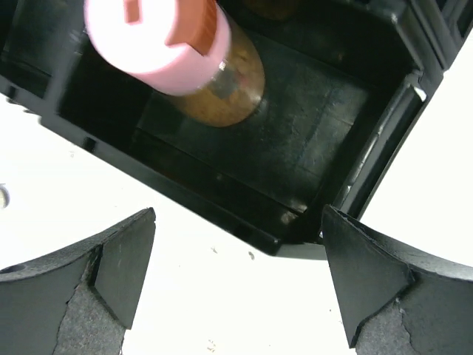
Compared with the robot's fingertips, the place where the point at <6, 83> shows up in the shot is higher.
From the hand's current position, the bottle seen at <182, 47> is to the left.
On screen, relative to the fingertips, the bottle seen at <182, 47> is higher.
